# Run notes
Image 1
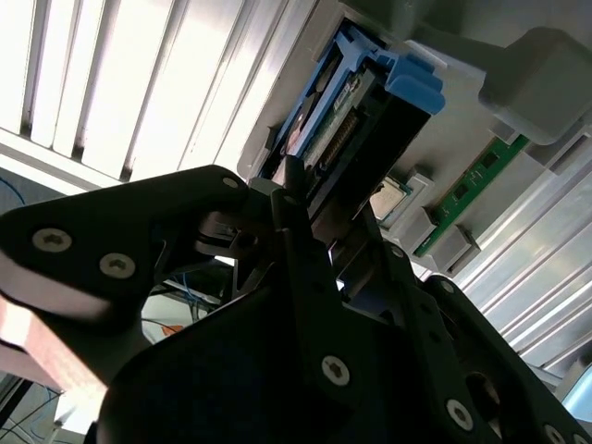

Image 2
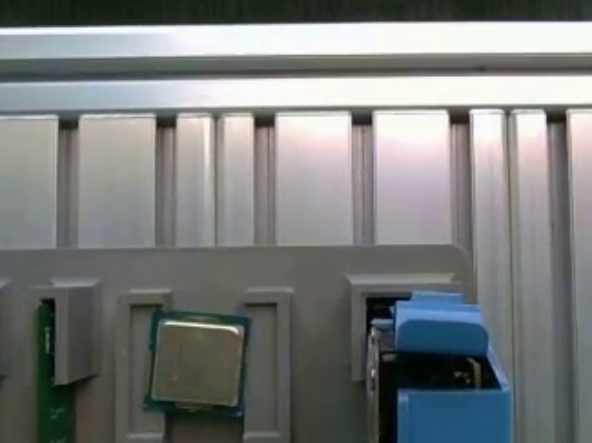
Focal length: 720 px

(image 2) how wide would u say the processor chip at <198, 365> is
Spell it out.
Thirty-four millimetres.
